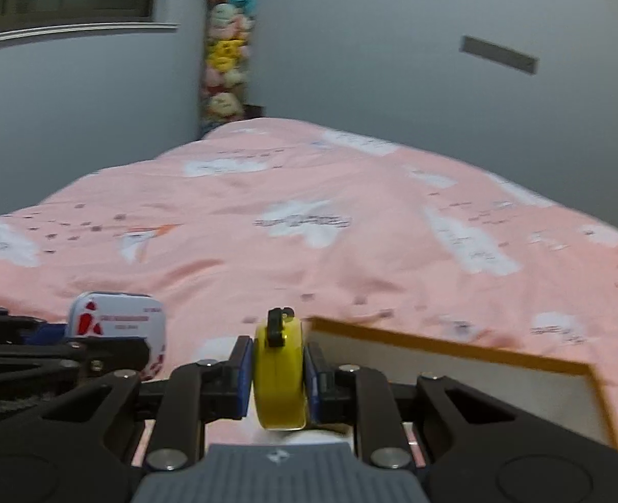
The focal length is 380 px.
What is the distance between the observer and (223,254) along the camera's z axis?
0.578 meters

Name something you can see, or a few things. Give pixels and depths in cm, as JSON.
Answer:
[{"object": "yellow tape measure", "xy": [279, 373], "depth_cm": 11.5}]

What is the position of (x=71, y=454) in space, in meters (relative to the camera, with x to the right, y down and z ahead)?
(-0.039, 0.034, 0.049)

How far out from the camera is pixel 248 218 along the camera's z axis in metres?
0.700

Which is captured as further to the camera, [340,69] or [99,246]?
[340,69]

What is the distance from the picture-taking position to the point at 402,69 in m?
1.858

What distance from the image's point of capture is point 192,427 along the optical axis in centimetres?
6.5

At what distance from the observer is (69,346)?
12.1cm

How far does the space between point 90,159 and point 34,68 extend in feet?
1.767

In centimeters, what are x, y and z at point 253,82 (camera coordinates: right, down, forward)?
(-32.2, -101.9, 213.9)

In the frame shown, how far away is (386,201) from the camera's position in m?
0.698

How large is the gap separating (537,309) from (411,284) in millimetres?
264

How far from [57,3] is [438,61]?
6.070 ft

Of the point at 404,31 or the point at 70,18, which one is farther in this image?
the point at 404,31

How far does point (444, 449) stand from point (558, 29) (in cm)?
224.6

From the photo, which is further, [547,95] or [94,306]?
[547,95]

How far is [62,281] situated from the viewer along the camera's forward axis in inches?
17.40

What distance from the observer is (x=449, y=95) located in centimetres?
183.6
